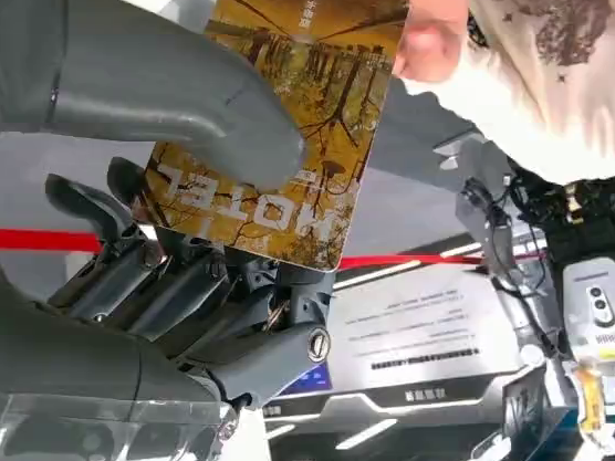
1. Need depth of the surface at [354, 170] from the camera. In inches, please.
4.8
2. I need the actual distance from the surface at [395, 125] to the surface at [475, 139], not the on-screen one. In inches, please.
30.0
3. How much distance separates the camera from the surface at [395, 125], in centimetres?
276.4
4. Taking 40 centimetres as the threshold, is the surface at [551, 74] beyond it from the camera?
Yes
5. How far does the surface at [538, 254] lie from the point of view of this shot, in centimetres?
173.6
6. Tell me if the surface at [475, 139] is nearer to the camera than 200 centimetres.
No
